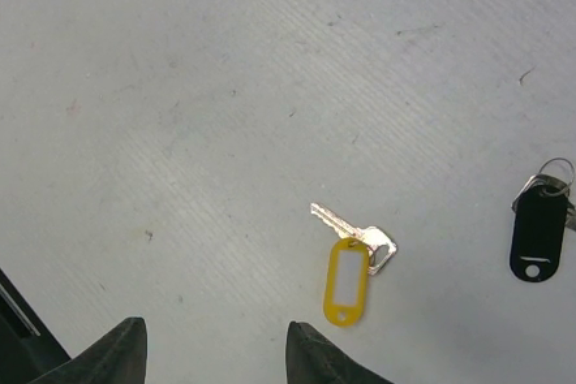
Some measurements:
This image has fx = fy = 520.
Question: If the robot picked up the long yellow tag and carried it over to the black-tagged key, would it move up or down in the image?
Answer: Up.

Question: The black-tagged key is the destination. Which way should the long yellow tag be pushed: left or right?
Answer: Right.

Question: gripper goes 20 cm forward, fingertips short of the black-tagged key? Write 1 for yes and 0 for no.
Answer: 0

